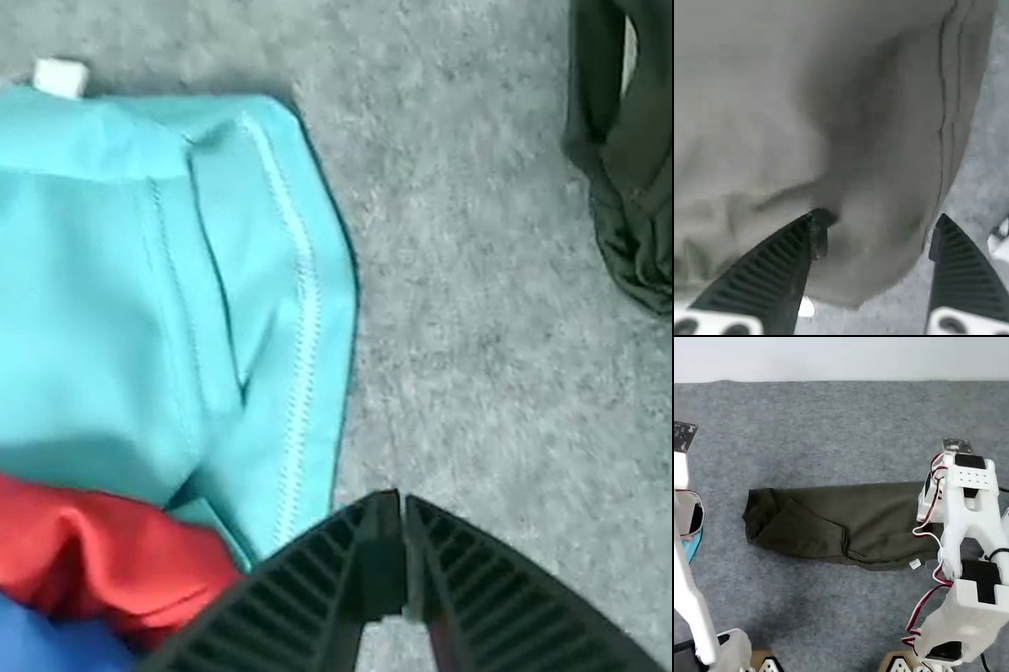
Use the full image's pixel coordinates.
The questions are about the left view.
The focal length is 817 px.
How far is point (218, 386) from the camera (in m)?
0.219
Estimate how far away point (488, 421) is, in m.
0.231
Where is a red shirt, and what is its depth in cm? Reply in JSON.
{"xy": [66, 556], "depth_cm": 19.7}
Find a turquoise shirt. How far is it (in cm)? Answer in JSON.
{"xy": [112, 301], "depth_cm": 21.2}
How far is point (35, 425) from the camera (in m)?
0.213
